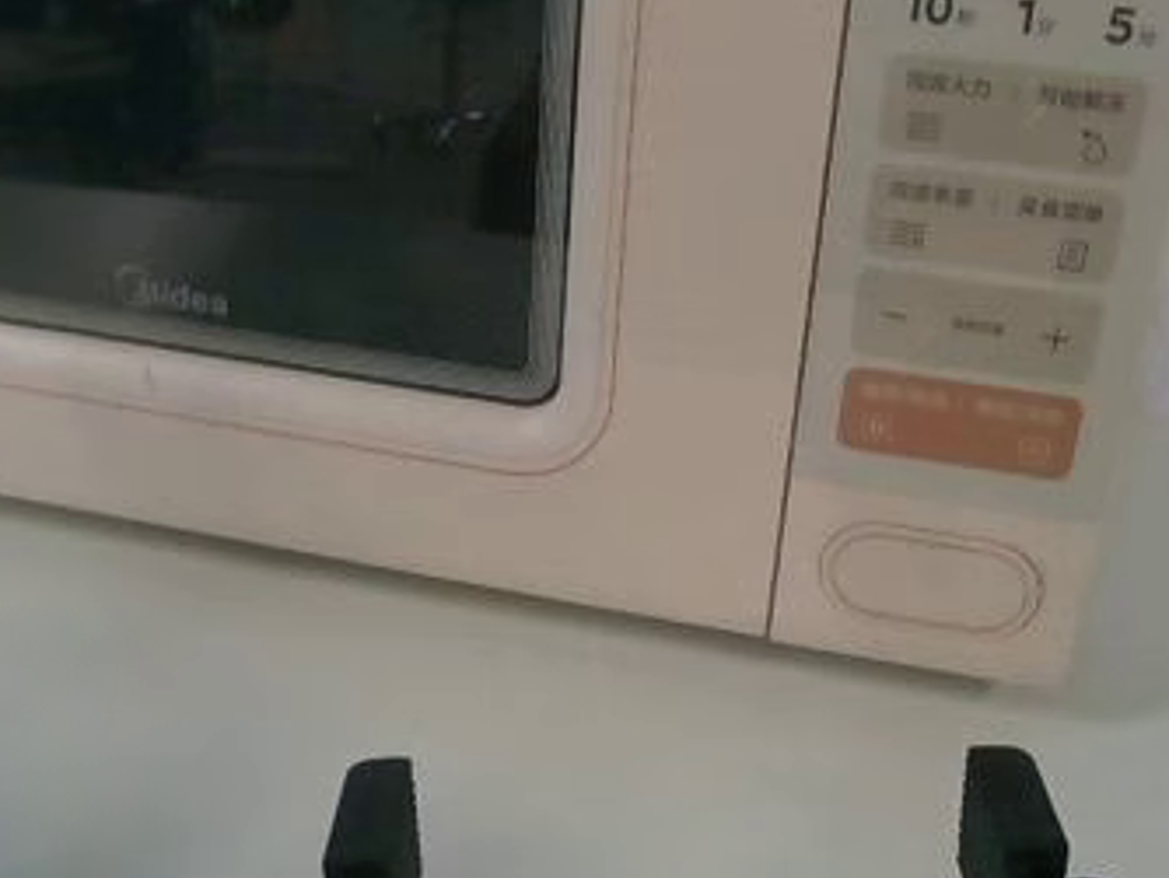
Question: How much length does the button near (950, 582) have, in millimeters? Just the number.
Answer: 57

